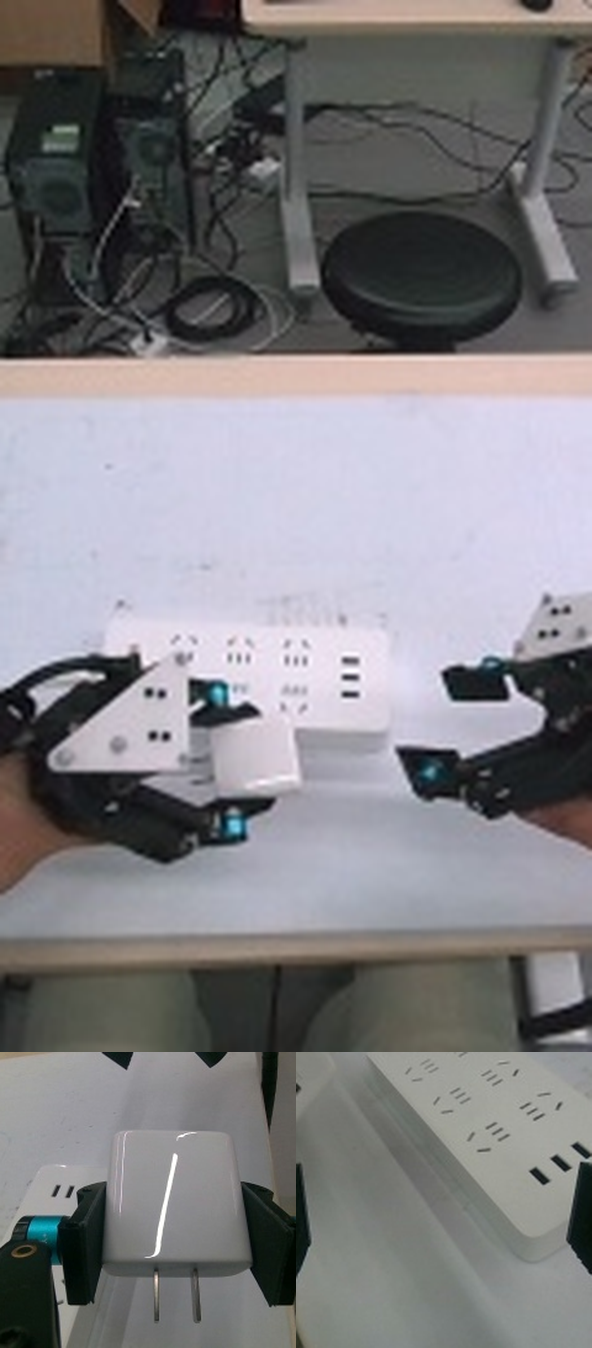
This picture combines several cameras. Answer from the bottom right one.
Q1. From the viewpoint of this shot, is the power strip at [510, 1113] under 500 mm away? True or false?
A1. true

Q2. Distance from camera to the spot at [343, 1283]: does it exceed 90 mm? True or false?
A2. true

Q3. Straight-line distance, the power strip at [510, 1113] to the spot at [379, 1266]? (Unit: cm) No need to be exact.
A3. About 12 cm, straight-line.

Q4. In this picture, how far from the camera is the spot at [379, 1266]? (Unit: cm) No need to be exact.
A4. The depth is 22 cm.

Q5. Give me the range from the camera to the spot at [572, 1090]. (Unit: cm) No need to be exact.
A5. 23 cm.

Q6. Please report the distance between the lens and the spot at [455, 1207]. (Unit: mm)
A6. It's 237 mm away.

